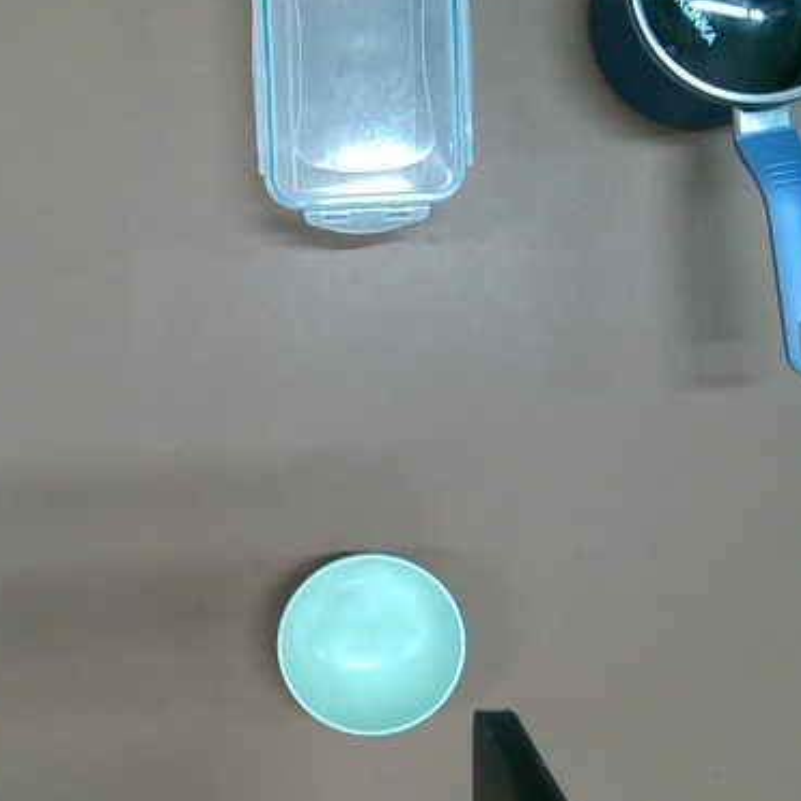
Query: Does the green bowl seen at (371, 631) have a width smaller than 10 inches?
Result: Yes.
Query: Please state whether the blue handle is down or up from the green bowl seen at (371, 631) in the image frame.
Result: up
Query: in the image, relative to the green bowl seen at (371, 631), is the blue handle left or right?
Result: right
